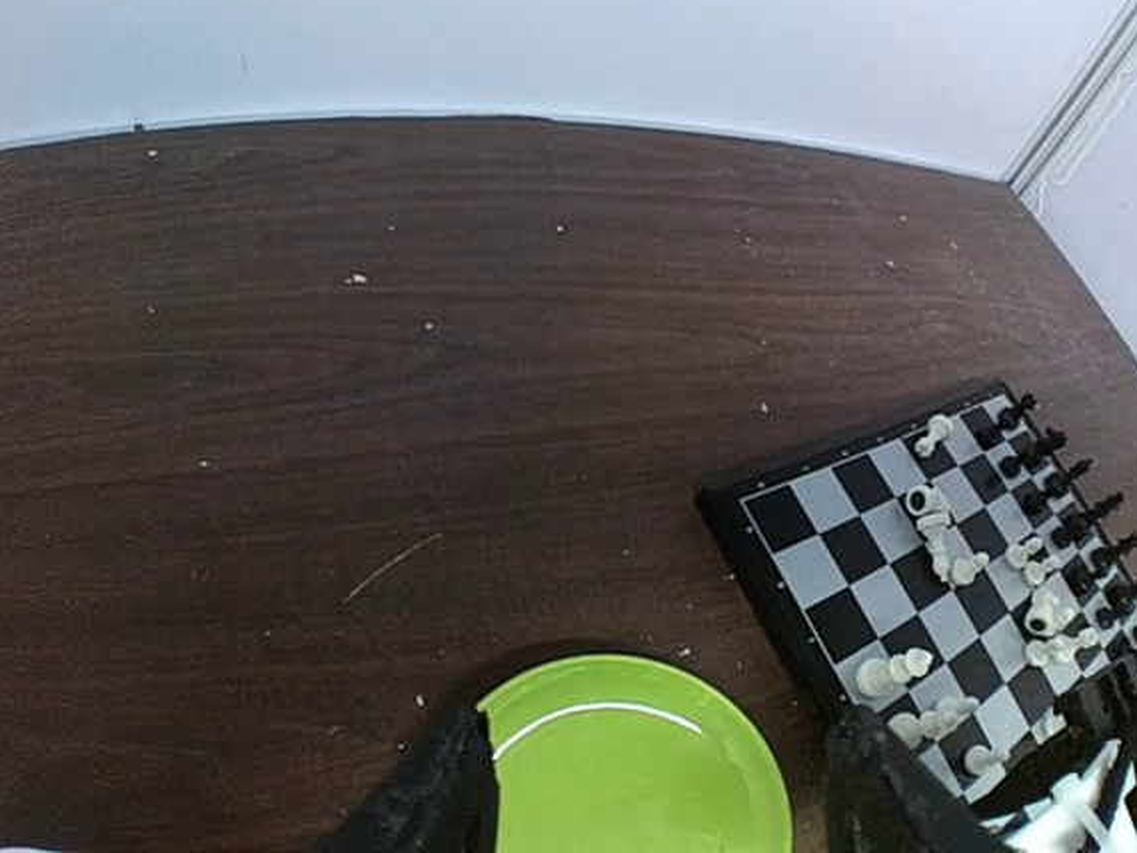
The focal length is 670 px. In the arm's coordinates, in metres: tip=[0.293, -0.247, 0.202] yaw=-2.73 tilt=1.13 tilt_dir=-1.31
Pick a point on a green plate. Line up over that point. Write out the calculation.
Green plate: pixel (622, 754)
Spot straight below the gripper: (516, 804)
Error right in the picture ≈ 0.043 m
Error up in the picture ≈ 0.026 m
Picture right, in the arm's axes = (cos(yaw), sin(yaw)) = (cos(-2.73), sin(-2.73)) = (-0.916, -0.400)
Picture up, in the arm's axes = (-sin(yaw), cos(yaw)) = (0.400, -0.916)
Move = error right × picture right + error up × picture up = 0.043 × (-0.916, -0.400) + 0.026 × (0.400, -0.916) = (-0.029, -0.041) m
Target = tip + move = (0.293, -0.247) + (-0.029, -0.041) = (0.264, -0.288) m
Length of the move = √((-0.029)² + (-0.041)²) = 0.050 m
Already lined up (within 0.02 m)? 0.050 ≥ 0.02, so no
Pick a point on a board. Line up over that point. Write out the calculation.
Board: pixel (812, 524)
Spot straight below the gripper: (516, 804)
Error right in the picture ≈ 0.137 m
Error up in the picture ≈ 0.144 m
Picture right, in the arm's axes = (cos(yaw), sin(yaw)) = (cos(-2.73), sin(-2.73)) = (-0.916, -0.400)
Picture up, in the arm's axes = (-sin(yaw), cos(yaw)) = (0.400, -0.916)
Move = error right × picture right + error up × picture up = 0.137 × (-0.916, -0.400) + 0.144 × (0.400, -0.916) = (-0.068, -0.187) m
Target = tip + move = (0.293, -0.247) + (-0.068, -0.187) = (0.225, -0.434) m
Length of the move = √((-0.068)² + (-0.187)²) = 0.199 m
Already lined up (within 0.02 m)? 0.199 ≥ 0.02, so no
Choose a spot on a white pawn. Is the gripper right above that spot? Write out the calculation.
White pawn: pixel (942, 424)
Spot straight below the gripper: (516, 804)
Error right in the picture ≈ 0.232 m
Error up in the picture ≈ 0.217 m
Picture right, in the arm's axes = (cos(yaw), sin(yaw)) = (cos(-2.73), sin(-2.73)) = (-0.916, -0.400)
Picture up, in the arm's axes = (-sin(yaw), cos(yaw)) = (0.400, -0.916)
Move = error right × picture right + error up × picture up = 0.232 × (-0.916, -0.400) + 0.217 × (0.400, -0.916) = (-0.126, -0.292) m
Target = tip + move = (0.293, -0.247) + (-0.126, -0.292) = (0.167, -0.539) m
Length of the move = √((-0.126)² + (-0.292)²) = 0.318 m
Lined up (within 0.02 m)? 0.318 ≥ 0.02, so no
